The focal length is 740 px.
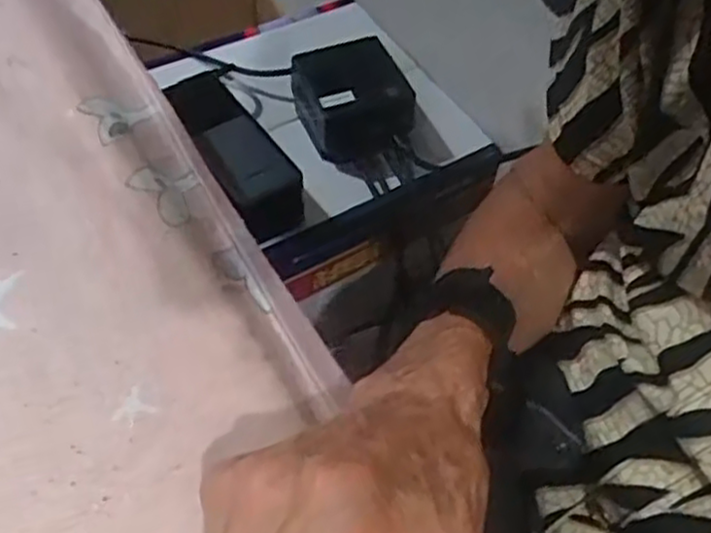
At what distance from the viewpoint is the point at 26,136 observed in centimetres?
35.5

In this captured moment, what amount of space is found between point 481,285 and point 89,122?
0.202 meters

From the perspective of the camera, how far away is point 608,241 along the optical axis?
40.7 centimetres

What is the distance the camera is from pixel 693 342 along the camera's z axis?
331 mm

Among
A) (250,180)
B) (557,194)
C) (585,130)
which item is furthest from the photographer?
(250,180)

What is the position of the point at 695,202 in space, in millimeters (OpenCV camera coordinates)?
(134, -25, 290)

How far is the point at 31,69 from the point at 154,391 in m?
0.204

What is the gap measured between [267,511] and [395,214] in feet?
1.280

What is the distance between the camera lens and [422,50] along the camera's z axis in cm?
131.5

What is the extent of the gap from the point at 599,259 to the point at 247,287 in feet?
0.650

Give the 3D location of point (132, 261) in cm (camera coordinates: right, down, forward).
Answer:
(-9.7, -0.2, 31.9)

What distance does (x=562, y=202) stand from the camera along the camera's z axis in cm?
40.0

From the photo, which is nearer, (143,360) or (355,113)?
(143,360)

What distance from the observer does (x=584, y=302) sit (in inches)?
15.62

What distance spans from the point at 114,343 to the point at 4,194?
0.101 metres

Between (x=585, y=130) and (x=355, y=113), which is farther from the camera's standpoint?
(x=355, y=113)

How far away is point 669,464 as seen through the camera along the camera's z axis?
33.9 cm

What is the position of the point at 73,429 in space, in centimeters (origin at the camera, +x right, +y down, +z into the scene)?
(-10.5, 6.1, 27.4)

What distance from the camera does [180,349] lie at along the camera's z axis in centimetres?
29.2

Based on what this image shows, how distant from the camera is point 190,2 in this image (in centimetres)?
99.7

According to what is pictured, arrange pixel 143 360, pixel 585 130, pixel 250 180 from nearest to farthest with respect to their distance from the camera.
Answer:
pixel 143 360 < pixel 585 130 < pixel 250 180

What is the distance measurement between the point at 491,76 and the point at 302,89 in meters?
0.962

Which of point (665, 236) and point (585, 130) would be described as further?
point (585, 130)
